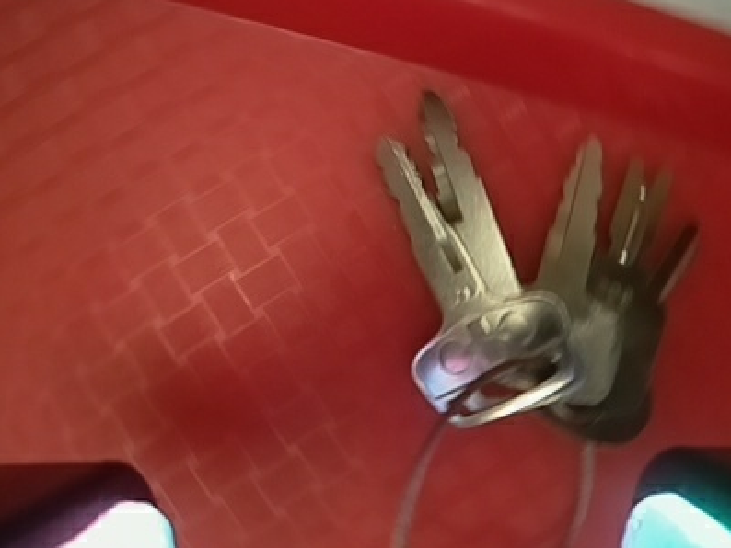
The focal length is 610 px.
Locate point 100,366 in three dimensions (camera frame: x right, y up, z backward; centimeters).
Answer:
(-5.2, -1.8, -12.0)

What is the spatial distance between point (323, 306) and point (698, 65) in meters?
0.09

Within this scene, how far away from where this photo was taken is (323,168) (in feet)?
0.41

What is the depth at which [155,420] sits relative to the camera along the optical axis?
0.392 ft

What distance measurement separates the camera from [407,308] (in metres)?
0.12

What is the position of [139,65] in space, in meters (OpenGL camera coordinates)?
(-0.046, 0.043, -0.123)

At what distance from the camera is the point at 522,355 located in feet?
0.38

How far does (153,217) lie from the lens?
122 mm

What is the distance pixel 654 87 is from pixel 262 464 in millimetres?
111

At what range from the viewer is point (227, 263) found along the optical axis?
0.12 metres

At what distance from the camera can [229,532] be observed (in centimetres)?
11.9

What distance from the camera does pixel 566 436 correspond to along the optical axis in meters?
0.12

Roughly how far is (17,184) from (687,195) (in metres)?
0.14

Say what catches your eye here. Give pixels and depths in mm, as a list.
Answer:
- silver keys (531, 306): 116 mm

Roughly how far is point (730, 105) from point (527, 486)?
90mm
